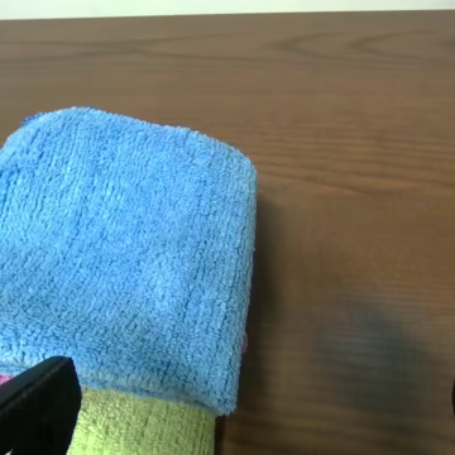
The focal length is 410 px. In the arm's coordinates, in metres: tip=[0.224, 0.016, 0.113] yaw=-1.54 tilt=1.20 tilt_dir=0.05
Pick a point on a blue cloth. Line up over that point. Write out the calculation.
Blue cloth: at (76, 258)
Where the gripper would land: below the picture
Gap right in the picture ≈ -0.075 m
Gap up in the picture ≈ 0.063 m
Picture right, in the arm's axes = (cos(yaw), sin(yaw)) = (cos(-1.54), sin(-1.54)) = (0.031, -1.000)
Picture up, in the arm's axes = (-sin(yaw), cos(yaw)) = (1.000, 0.031)
Move = gap right · picture right + gap up · picture up = -0.075 · (0.031, -1.000) + 0.063 · (1.000, 0.031) = (0.061, 0.077) m
Goal = tip + move = (0.224, 0.016) + (0.061, 0.077) = (0.285, 0.093) m
Length of the move = √(0.061² + 0.077²) = 0.098 m
Already lined up (within 0.02 m)? 0.098 ≥ 0.02, so no
